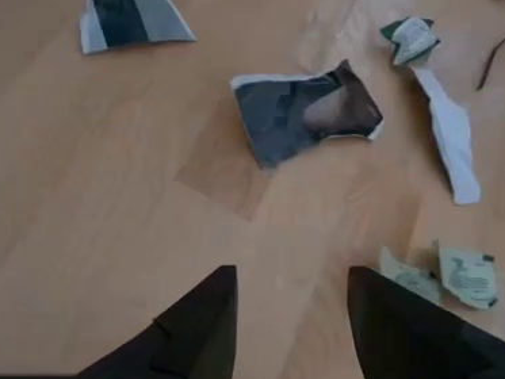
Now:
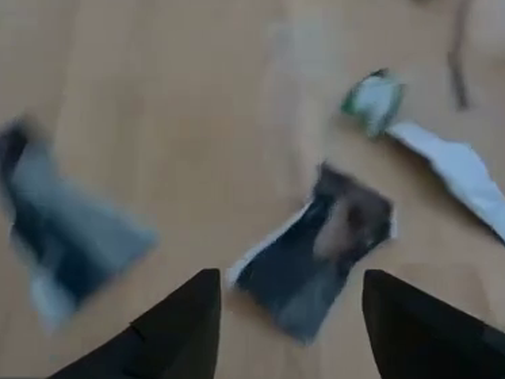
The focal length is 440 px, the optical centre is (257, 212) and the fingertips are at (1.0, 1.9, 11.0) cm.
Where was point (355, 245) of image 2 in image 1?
[337, 126]
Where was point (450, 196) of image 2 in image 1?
[430, 136]
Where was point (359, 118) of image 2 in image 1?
[393, 45]
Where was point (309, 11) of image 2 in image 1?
out of view
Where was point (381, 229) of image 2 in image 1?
[364, 129]
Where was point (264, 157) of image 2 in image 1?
[302, 30]
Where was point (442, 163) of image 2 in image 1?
[438, 109]
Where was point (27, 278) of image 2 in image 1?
[81, 10]
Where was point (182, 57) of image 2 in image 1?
out of view
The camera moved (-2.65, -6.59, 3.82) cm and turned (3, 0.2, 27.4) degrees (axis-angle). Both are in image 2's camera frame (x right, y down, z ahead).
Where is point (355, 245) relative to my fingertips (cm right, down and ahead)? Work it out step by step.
Same point in image 1: (337, 126)
Lens distortion: small
With the camera's turn undone = (337, 126) rotated by (-3, -0.2, -27.4) degrees = (292, 122)
Parallax in y = 122 - 245 = -123 px
Pixels from centre = 122 - 212 = -90 px
Depth = (focal length * move down - pixels from centre * move ahead) / parallax = (440 * (-6.59) - (-90) * 3.82) / (-123) = (-2899.6 - (-343.8)) / (-123) = -2555.8 / (-123) = 20.8 cm
Right of the camera = (x - centre x) * depth / focal length = (355 - 257) * 20.8 / 440 = 4.6 cm
Down from the camera = (y - centre y) * depth / focal length = (245 - 212) * 20.8 / 440 = 1.6 cm
From the fingertips = (right, down, depth) - fingertips = (4.6, 1.6, 20.8) - (1.0, 1.9, 11.0) = (3.6, -0.3, 9.8) cm
Would closing now pinch that exact spot? no
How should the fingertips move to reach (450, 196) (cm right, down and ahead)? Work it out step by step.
Same point in image 1: (430, 136)
Lens distortion: small
With the camera's turn undone = (430, 136) rotated by (-3, -0.2, -27.4) degrees = (378, 89)
Parallax in y = 89 - 196 = -107 px
Pixels from centre = 89 - 212 = -123 px
Depth = (focal length * move down - pixels from centre * move ahead) / parallax = (440 * (-6.59) - (-123) * 3.82) / (-107) = (-2899.6 - (-469.86)) / (-107) = -2429.74 / (-107) = 22.7 cm
Right of the camera = (x - centre x) * depth / focal length = (450 - 257) * 22.7 / 440 = 10.0 cm
Down from the camera = (y - centre y) * depth / focal length = (196 - 212) * 22.7 / 440 = -0.8 cm
From the fingertips = (right, down, depth) - fingertips = (10.0, -0.8, 22.7) - (1.0, 1.9, 11.0) = (9.0, -2.7, 11.7) cm
Would closing now pinch that exact spot? no
